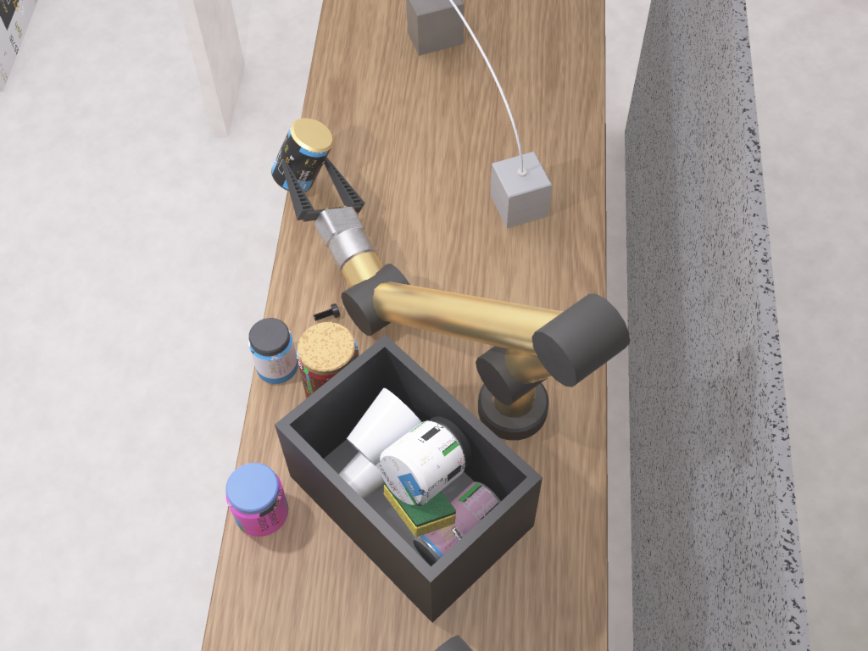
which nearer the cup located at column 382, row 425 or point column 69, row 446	The cup located at column 382, row 425.
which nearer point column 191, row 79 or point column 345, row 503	Point column 345, row 503.
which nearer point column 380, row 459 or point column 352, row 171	Point column 380, row 459.
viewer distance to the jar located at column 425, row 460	1.43 m.
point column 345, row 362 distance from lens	1.54 m.
